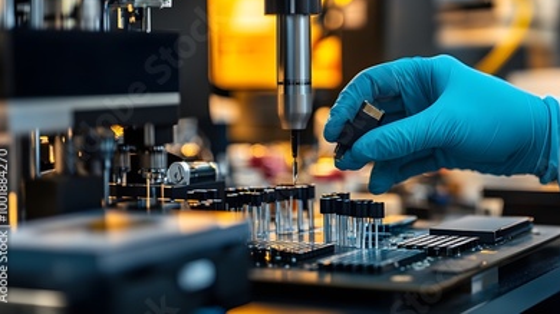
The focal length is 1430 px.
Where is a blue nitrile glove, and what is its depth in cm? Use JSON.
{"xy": [445, 122], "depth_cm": 103.4}
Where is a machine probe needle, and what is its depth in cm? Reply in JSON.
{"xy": [295, 152], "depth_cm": 97.8}
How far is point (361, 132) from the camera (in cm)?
99.5
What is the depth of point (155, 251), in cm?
72.5
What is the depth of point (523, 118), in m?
1.074
